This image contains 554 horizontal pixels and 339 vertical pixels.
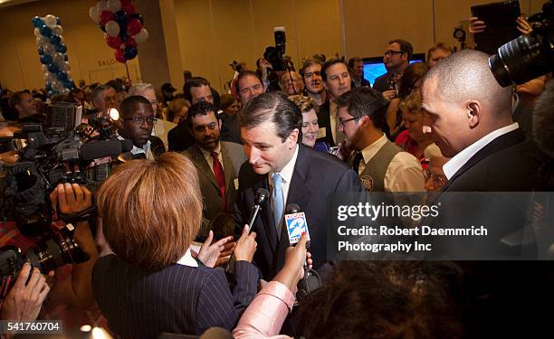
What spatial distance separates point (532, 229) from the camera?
3.45 ft

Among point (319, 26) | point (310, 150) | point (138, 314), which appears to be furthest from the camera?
point (319, 26)

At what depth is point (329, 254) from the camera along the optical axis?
169cm

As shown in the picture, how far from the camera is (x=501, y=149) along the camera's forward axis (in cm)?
128

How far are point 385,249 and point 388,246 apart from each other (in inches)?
1.1

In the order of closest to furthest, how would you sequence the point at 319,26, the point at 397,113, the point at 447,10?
the point at 397,113
the point at 447,10
the point at 319,26

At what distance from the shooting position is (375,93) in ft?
7.45

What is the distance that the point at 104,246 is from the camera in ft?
5.04

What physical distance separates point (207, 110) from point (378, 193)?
1.19 m

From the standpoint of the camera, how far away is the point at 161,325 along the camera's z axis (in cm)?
111

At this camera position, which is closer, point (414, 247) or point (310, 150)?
point (414, 247)

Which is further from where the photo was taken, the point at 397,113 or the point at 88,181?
the point at 397,113

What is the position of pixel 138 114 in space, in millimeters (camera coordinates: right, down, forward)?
(-921, -368, 2791)

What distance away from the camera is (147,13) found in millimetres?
8148

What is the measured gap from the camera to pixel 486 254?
1021 millimetres

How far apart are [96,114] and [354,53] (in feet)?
17.4

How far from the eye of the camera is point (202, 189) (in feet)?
8.21

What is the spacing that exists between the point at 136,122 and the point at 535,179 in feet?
7.79

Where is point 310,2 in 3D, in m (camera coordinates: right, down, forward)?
(0.79, -3.98, 9.95)

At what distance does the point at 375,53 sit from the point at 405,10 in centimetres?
74

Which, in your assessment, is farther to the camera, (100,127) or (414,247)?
(100,127)

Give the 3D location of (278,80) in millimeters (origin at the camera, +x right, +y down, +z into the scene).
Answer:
(15, -983, 4586)

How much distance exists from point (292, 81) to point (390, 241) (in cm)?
292
